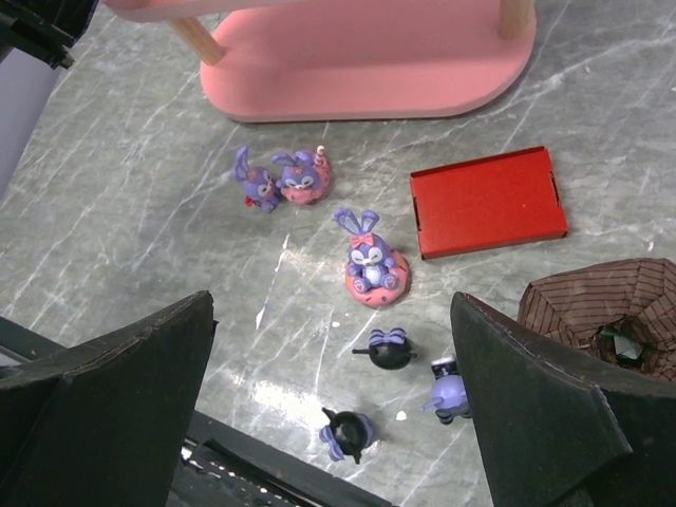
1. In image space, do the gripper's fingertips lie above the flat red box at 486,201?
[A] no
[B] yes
A
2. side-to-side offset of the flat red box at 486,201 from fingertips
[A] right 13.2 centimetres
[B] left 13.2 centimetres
A
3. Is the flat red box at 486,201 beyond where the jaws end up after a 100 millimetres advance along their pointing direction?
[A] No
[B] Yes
B
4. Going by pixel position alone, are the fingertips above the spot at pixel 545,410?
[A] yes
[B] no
A
